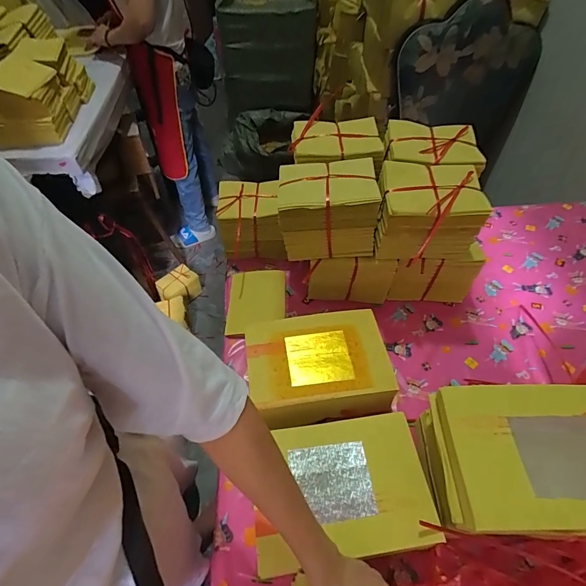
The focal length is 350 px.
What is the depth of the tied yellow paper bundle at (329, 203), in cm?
63.6
